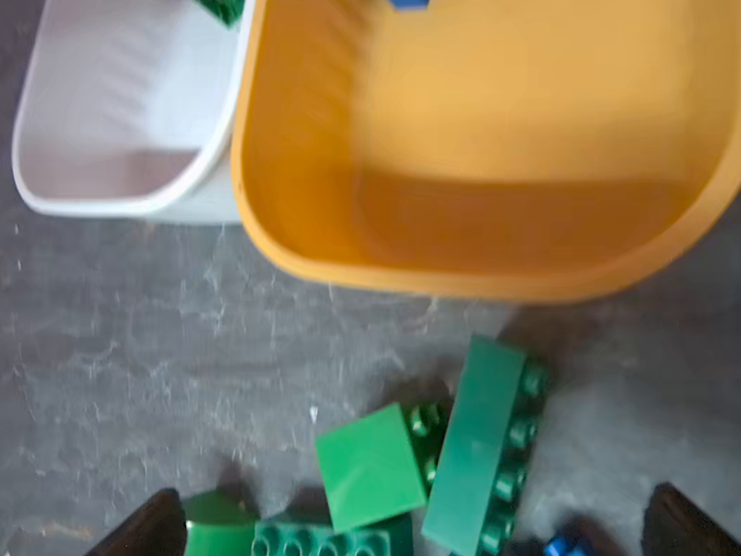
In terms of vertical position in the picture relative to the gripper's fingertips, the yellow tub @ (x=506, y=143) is further up.
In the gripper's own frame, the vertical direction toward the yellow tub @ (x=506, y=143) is up.
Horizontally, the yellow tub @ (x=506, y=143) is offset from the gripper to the right.
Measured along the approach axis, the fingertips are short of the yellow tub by 0.132 m.
